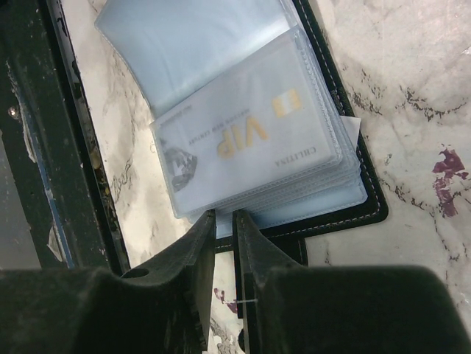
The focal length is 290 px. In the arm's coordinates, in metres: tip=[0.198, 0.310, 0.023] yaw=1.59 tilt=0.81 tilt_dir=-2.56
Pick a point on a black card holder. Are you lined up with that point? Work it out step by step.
Black card holder: pixel (288, 236)
Where the gripper would land if lowered straight down: (226, 216)
Error right in the picture ≈ 0.032 m
Error up in the picture ≈ -0.007 m
Picture right, in the arm's axes = (cos(yaw), sin(yaw)) = (cos(1.59), sin(1.59)) = (-0.019, 1.000)
Picture up, in the arm's axes = (-sin(yaw), cos(yaw)) = (-1.000, -0.019)
Move = error right * picture right + error up * picture up = 0.032 * (-0.019, 1.000) + (-0.007) * (-1.000, -0.019) = (0.006, 0.032) m
Target = tip + move = (0.198, 0.310) + (0.006, 0.032) = (0.204, 0.342) m
Length of the move = sqrt(0.006^2 + 0.032^2) = 0.033 m
Lined up (within 0.02 m)? 0.033 >= 0.02, so no
